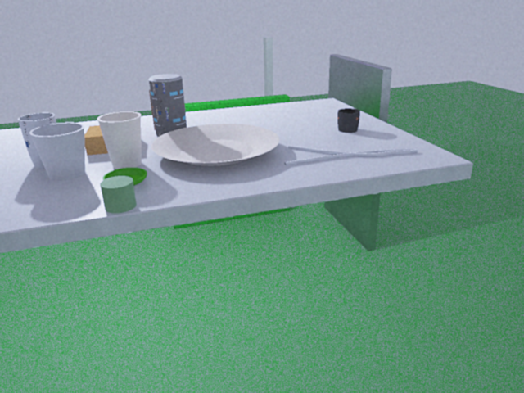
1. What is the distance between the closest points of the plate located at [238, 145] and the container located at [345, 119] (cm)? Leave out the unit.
15.3
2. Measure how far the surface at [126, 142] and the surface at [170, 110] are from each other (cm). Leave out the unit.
17.4
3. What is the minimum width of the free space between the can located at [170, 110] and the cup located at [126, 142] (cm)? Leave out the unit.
11.0
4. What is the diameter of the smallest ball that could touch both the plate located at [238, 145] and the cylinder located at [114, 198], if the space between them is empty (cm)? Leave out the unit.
11.2
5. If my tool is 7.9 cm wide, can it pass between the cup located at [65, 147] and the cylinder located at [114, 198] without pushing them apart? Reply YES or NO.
YES
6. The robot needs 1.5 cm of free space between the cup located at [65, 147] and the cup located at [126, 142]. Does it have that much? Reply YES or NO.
YES
